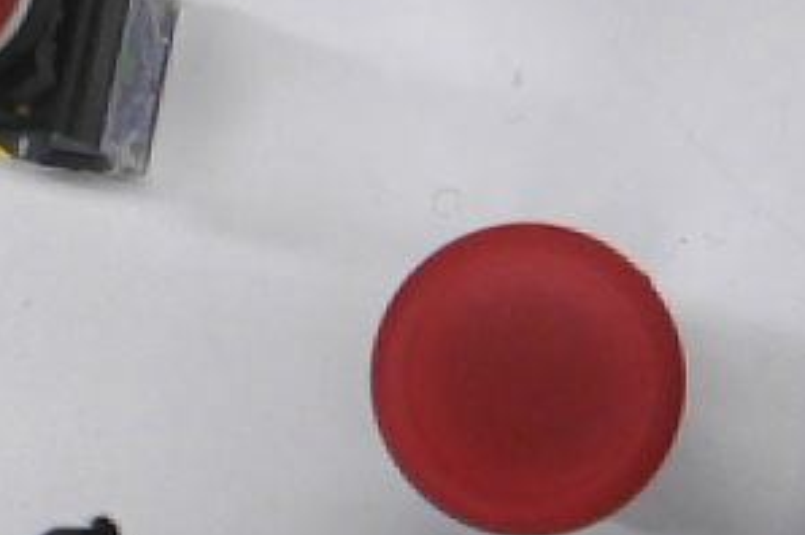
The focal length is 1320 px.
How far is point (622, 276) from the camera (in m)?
0.16
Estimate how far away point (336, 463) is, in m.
0.24
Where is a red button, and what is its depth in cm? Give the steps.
Location: (530, 355)
Edges: (374, 379), (684, 379)
Apparent size = 684 - 374 = 310 px
Physical size ≈ 3.8 cm
Depth = focal length * physical size / apparent size = 1320 * 3.8 / 310 = 16.2 cm
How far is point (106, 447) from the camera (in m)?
0.24
